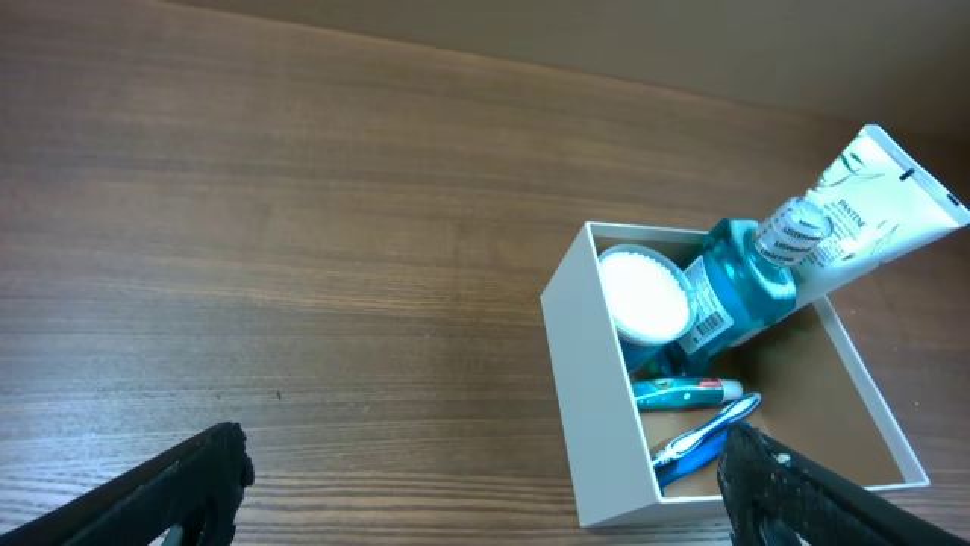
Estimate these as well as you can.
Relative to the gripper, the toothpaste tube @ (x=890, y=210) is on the right.
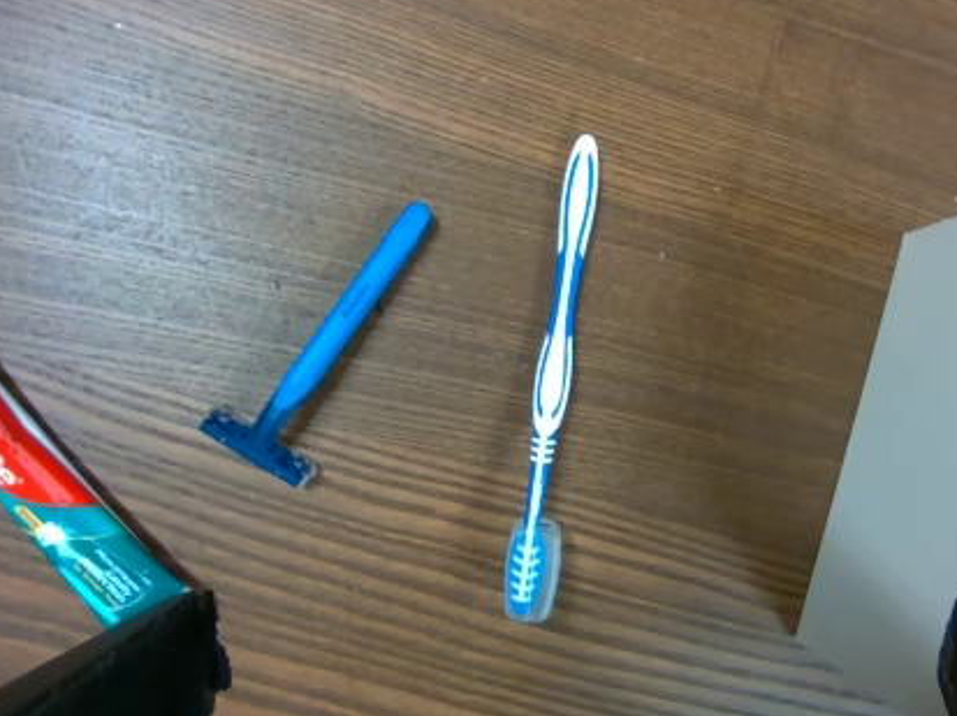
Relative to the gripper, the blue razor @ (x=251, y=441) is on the left.
